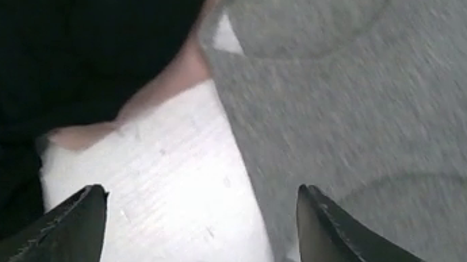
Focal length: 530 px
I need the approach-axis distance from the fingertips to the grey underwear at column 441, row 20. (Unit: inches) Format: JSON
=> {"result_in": 5.1}
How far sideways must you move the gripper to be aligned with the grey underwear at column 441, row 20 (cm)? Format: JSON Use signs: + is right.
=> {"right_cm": 11.6}
